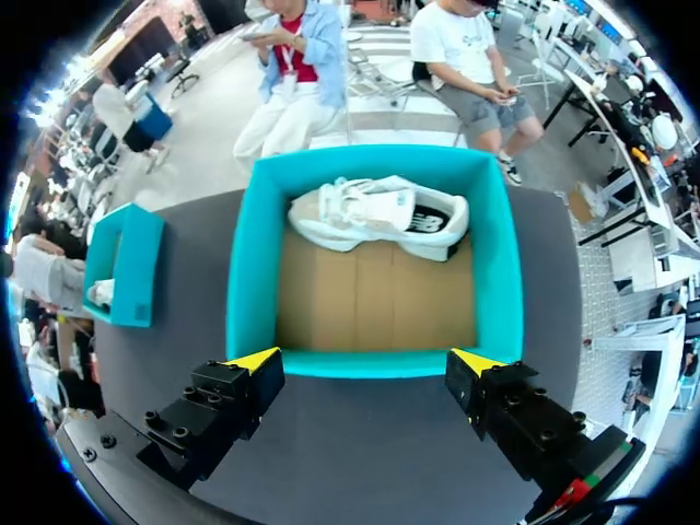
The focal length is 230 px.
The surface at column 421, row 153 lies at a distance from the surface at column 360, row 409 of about 16.8 in.
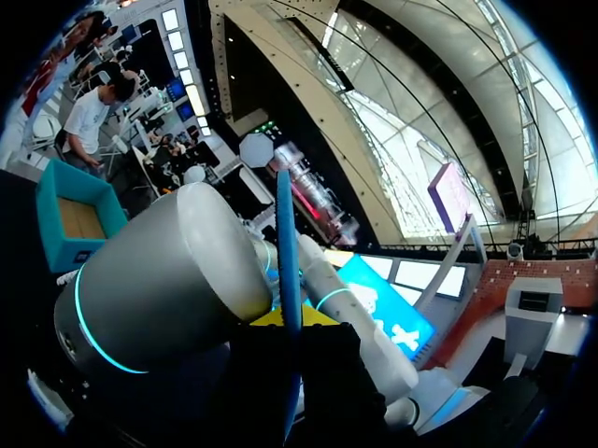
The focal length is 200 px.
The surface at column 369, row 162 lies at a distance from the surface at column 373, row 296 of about 197.9 in.
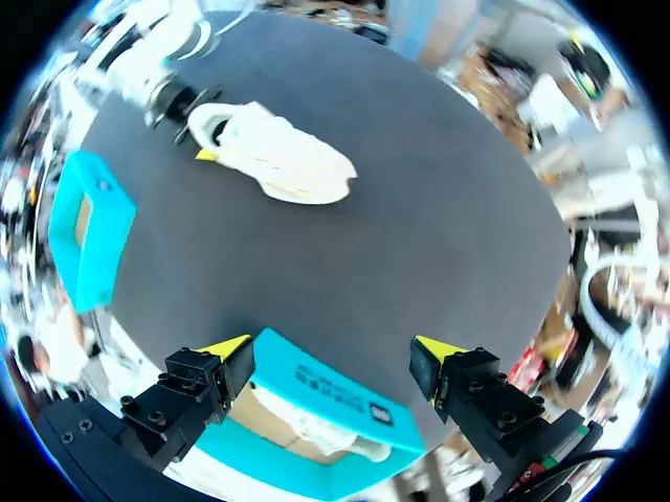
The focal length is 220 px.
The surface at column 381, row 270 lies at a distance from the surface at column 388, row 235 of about 2.4 in.
